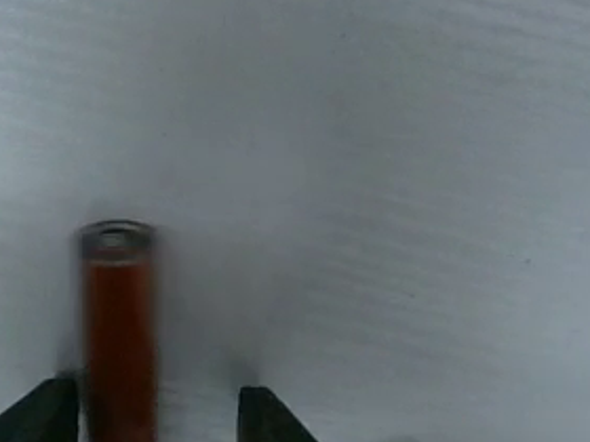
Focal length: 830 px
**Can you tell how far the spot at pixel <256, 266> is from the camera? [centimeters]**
13.7 cm

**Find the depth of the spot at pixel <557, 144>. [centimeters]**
13.5 cm

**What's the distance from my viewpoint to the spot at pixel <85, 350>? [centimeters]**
13.2 cm

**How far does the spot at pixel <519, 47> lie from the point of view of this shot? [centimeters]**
12.8 cm

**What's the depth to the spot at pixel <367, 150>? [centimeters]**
13.1 cm

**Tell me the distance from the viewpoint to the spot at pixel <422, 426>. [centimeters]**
15.4 cm

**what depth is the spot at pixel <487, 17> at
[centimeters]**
12.6 cm

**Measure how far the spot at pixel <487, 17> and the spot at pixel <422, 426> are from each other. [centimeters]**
7.3 cm

